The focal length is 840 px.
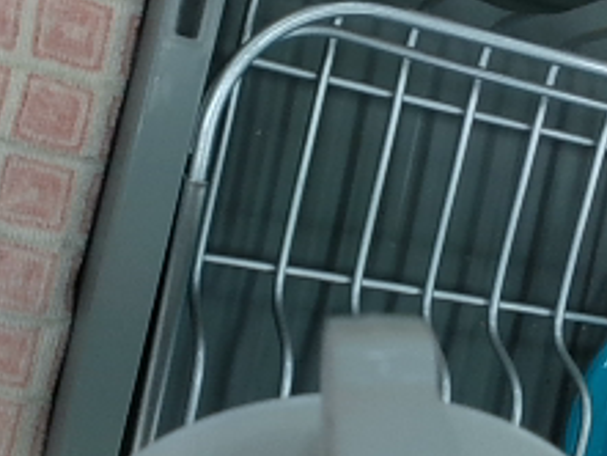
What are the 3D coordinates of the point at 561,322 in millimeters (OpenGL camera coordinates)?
(105, -38, -343)

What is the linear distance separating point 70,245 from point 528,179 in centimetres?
20.7

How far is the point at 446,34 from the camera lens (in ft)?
0.775

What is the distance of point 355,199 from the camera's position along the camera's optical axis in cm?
33.5

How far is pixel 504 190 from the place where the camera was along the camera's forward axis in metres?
0.357

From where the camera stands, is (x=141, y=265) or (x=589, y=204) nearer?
(x=141, y=265)

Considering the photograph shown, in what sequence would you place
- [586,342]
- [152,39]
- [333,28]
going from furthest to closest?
[586,342], [333,28], [152,39]

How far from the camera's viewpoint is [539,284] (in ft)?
1.207

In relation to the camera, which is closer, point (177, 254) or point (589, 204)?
point (177, 254)

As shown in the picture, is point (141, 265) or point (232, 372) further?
point (232, 372)

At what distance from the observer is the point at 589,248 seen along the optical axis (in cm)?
37.2

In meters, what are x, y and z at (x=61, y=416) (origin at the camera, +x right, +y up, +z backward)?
(-0.065, -0.050, -0.229)

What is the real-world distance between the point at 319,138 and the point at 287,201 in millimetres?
28

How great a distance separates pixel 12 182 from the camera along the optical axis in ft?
0.734

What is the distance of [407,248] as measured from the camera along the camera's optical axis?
0.344m

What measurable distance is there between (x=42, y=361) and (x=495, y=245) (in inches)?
7.90

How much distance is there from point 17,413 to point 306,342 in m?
0.129

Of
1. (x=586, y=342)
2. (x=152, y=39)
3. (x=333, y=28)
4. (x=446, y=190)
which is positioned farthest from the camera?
(x=586, y=342)

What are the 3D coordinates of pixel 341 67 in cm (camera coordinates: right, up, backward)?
(1.5, 6.3, -32.4)

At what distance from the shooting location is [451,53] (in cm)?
34.2

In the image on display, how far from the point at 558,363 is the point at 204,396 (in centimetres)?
15.8

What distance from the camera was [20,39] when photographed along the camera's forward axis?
219 mm

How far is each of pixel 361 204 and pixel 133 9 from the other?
0.142 metres
